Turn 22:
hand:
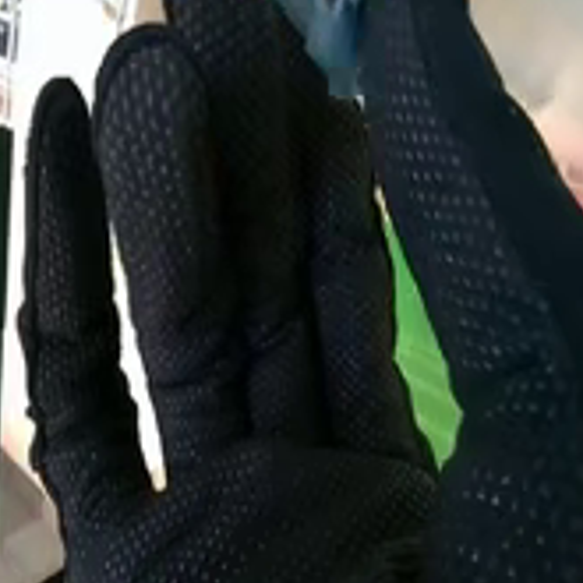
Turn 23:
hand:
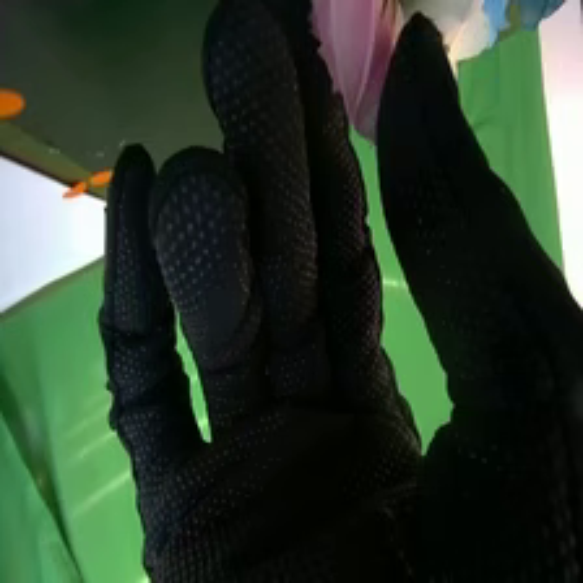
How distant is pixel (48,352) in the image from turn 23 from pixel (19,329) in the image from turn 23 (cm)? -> 7 cm
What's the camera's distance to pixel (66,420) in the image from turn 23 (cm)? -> 75 cm
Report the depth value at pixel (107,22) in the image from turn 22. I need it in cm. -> 253 cm
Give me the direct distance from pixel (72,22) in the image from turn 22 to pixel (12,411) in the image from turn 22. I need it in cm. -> 163 cm
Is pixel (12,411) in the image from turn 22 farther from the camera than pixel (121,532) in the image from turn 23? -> Yes
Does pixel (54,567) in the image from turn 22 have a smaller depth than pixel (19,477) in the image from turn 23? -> No
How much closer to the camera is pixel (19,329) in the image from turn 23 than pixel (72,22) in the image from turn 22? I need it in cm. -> 186 cm
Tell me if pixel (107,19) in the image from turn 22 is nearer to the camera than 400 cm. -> Yes
